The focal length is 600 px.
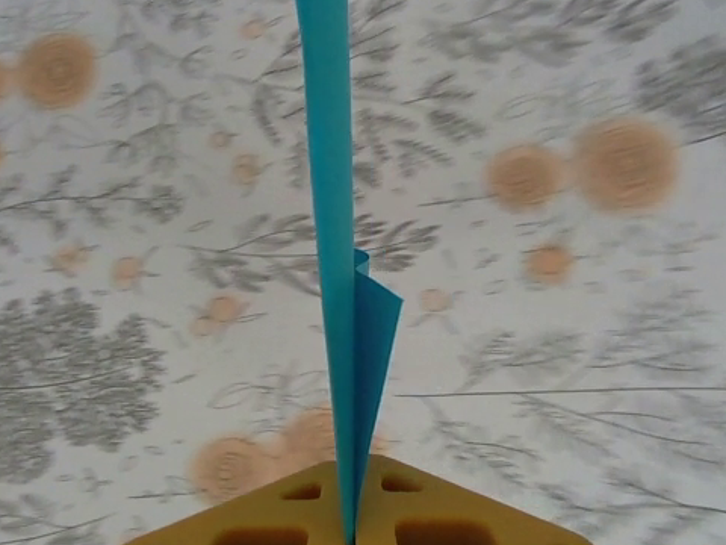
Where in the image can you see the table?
[649, 401]

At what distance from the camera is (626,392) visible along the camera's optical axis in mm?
240

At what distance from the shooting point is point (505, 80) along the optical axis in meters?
0.261

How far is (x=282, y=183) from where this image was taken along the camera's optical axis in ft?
0.857

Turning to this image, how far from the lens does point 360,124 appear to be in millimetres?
263

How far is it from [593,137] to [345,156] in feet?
0.713

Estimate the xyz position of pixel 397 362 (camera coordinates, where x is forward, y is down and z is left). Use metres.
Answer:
(0.248, 0.037, -0.014)

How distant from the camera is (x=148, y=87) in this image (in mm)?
272

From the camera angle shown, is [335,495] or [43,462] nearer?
[335,495]

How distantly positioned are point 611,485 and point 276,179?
185mm

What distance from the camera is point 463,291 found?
0.819 feet

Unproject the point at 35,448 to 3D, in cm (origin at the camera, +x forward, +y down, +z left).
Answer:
(25.3, 7.7, 14.2)

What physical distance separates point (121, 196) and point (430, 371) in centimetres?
15.8

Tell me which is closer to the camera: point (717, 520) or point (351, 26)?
point (717, 520)

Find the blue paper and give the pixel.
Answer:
[324,129]

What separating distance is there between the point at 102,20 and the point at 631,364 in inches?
11.17

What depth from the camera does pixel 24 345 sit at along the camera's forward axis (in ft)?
0.852

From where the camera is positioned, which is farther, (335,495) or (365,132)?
(365,132)

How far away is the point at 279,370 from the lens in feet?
0.821
